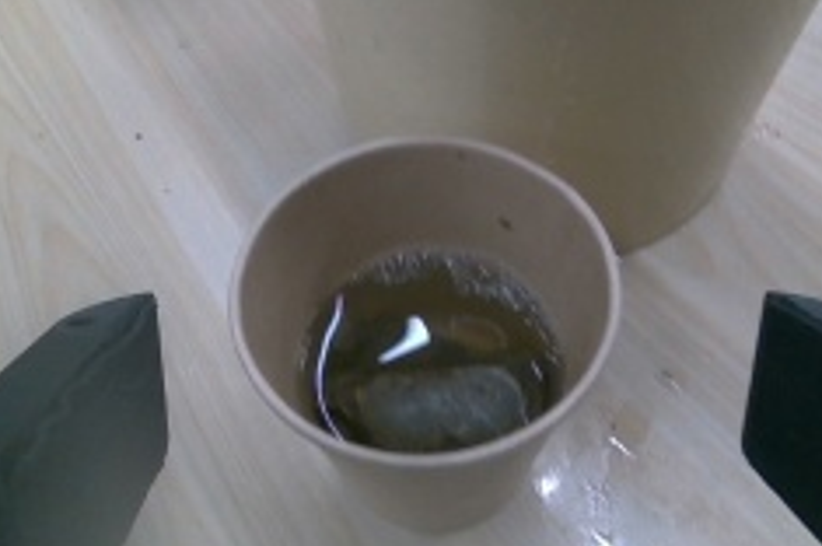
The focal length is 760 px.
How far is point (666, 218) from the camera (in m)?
0.232
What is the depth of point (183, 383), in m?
0.230
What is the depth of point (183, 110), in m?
0.294
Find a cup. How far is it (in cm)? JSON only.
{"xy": [411, 194], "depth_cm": 17.4}
